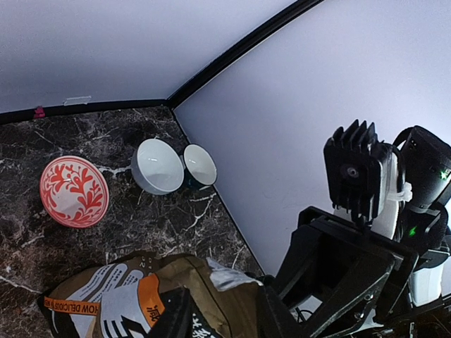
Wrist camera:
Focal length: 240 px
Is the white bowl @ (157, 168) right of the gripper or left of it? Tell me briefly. The white bowl @ (157, 168) is positioned to the gripper's left.
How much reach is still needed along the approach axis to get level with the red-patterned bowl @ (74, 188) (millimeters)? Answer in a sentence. Projected onto the approach axis, the distance from the fingertips to the red-patterned bowl @ (74, 188) comes to 245 mm.
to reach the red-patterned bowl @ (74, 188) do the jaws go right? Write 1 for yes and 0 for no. 0
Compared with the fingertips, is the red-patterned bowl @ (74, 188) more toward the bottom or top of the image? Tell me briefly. The red-patterned bowl @ (74, 188) is closer to the top edge than the fingertips.
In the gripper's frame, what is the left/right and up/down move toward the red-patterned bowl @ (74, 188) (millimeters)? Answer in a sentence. The gripper should go 244 mm to the left and 84 mm down.
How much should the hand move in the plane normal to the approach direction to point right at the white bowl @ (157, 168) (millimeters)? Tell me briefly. Go 138 mm to the left and 118 mm down.
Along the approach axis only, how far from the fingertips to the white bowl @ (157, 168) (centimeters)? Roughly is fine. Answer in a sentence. Along where the gripper points, the separation between its tips and the white bowl @ (157, 168) is 40 cm.
